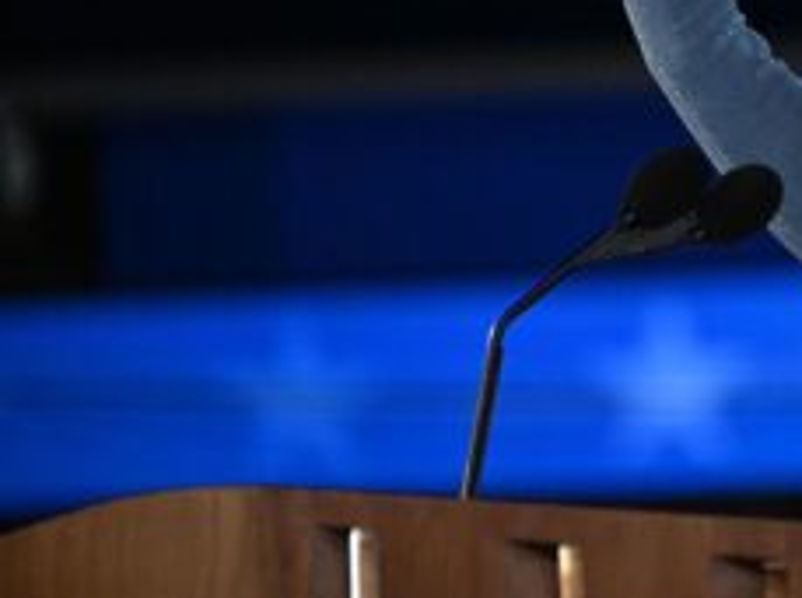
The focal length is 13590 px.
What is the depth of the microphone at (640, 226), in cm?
917.0
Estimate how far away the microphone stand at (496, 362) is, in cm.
920.8
